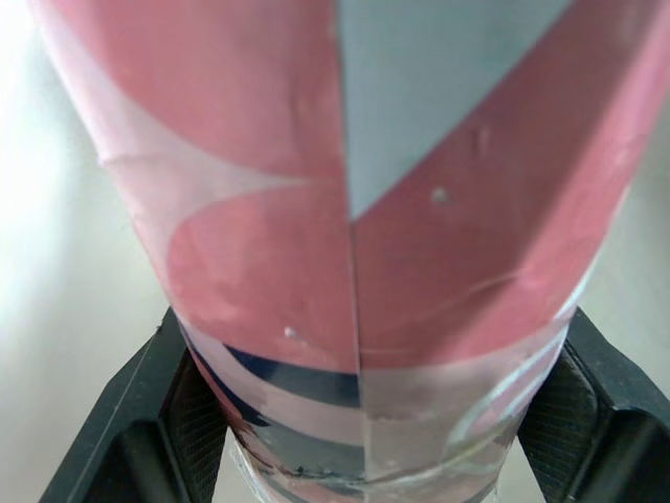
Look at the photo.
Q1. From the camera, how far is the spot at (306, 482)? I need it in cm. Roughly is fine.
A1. Looking through the camera, the spot at (306, 482) is about 6 centimeters away.

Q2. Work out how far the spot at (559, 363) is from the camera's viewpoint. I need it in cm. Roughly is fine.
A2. The spot at (559, 363) is at a depth of 7 centimeters.

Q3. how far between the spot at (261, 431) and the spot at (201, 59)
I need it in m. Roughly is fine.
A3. A string stretched from the spot at (261, 431) to the spot at (201, 59) would measure 0.05 meters.

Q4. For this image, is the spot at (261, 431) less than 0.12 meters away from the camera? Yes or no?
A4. yes

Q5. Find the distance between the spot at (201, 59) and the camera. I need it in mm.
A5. Measured from the camera, the spot at (201, 59) is 41 millimeters away.

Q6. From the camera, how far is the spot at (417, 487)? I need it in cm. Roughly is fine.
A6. The spot at (417, 487) appears at a camera distance of 6 centimeters.

